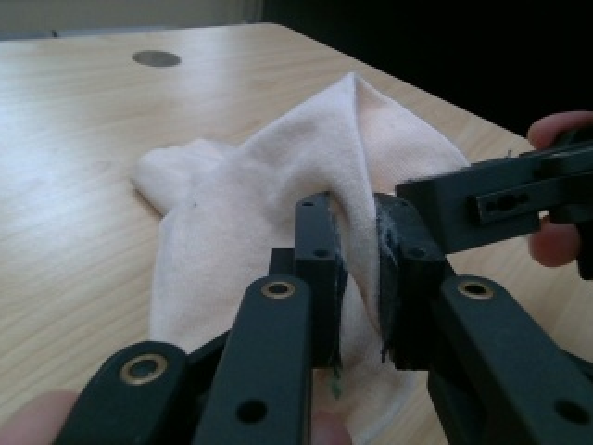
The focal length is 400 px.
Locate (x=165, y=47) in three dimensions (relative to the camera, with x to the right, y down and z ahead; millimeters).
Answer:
(-149, -201, 467)

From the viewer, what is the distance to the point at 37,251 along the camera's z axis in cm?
20.8

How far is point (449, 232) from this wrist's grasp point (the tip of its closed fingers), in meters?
0.030

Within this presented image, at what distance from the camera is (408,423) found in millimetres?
166

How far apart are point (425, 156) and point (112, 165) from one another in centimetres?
22.3

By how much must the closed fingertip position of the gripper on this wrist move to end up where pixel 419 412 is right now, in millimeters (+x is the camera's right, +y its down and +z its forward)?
(39, 74, 57)

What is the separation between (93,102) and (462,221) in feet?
1.058

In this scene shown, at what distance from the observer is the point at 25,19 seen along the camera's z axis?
1.585m

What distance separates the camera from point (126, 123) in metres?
0.318

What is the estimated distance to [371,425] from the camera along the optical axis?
10.2cm

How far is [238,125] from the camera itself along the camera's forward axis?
0.348m

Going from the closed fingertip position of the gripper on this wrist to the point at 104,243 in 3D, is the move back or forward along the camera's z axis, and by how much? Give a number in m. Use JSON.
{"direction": "forward", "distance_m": 0.106}

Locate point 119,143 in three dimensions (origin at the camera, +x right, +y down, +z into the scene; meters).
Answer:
(-0.128, -0.057, 0.296)

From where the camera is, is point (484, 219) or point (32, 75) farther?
point (32, 75)

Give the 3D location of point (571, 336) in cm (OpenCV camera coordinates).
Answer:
(15.6, 6.4, 22.0)

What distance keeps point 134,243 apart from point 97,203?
4.3 centimetres

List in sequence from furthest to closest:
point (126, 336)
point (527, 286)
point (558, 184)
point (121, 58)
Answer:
point (121, 58), point (527, 286), point (126, 336), point (558, 184)

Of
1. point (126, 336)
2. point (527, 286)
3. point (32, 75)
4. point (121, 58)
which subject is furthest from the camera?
point (121, 58)

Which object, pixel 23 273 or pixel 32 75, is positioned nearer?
pixel 23 273

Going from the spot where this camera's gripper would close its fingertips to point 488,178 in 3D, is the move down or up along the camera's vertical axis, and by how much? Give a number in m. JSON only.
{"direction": "up", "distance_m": 0.020}

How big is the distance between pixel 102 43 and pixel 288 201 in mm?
426

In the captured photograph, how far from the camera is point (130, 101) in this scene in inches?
13.72

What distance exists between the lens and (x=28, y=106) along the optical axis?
0.314 meters

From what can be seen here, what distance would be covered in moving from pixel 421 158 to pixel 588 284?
0.216 m

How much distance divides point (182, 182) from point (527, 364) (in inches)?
8.47

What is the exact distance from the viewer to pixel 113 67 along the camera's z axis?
1.299 ft

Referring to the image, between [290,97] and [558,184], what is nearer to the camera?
[558,184]
